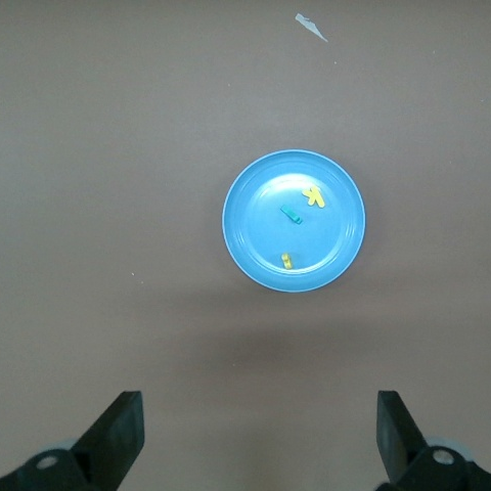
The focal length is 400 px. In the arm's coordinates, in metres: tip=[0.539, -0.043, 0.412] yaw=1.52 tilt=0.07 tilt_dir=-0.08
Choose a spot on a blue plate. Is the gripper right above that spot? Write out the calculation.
Blue plate: pixel (291, 244)
Going straight down, the gripper lands at: (280, 247)
Error right in the picture ≈ 0.016 m
Error up in the picture ≈ 0.003 m
Picture right, in the arm's axes = (cos(yaw), sin(yaw)) = (cos(1.52), sin(1.52)) = (0.051, 0.999)
Picture up, in the arm's axes = (-sin(yaw), cos(yaw)) = (-0.999, 0.051)
Move = error right × picture right + error up × picture up = 0.016 × (0.051, 0.999) + 0.003 × (-0.999, 0.051) = (-0.002, 0.016) m
New position = tip + move = (0.539, -0.043) + (-0.002, 0.016) = (0.537, -0.027) m
Length of the move = √((-0.002)² + 0.016²) = 0.016 m
Lined up (within 0.02 m)? 0.016 < 0.02, so yes
